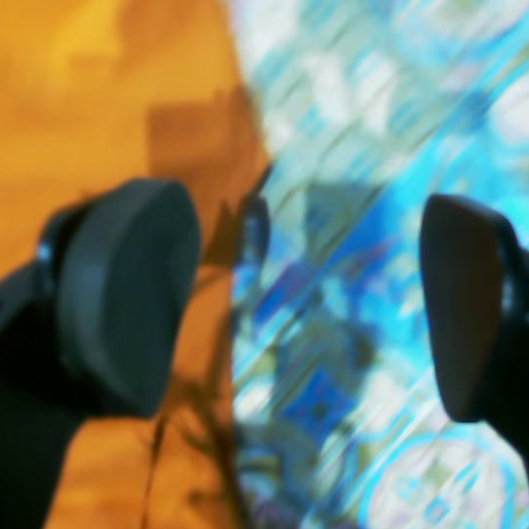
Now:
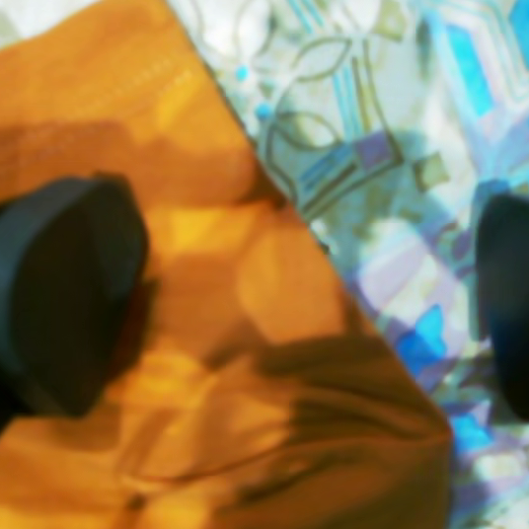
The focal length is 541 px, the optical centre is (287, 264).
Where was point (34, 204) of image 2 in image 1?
on the gripper
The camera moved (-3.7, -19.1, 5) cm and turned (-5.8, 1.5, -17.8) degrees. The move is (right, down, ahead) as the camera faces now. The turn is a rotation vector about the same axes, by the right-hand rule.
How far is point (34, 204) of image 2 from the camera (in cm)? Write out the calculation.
Same point in image 1: it moves with the camera, so can't triangulate
Estimated depth ≈ 7.3 cm
